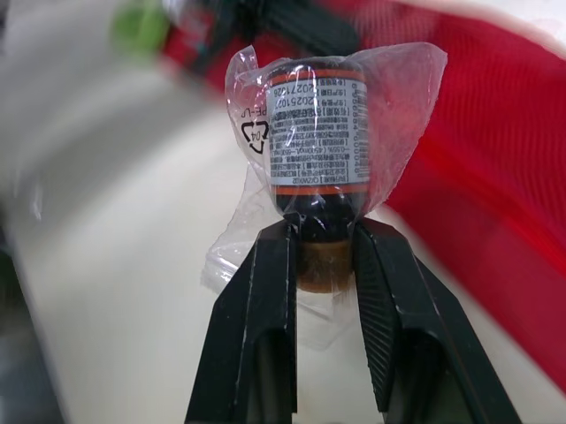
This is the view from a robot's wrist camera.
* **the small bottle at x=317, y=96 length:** 2.4 in.
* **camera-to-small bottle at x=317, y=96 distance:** 3.6 in.
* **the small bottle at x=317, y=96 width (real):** 1.0 in.
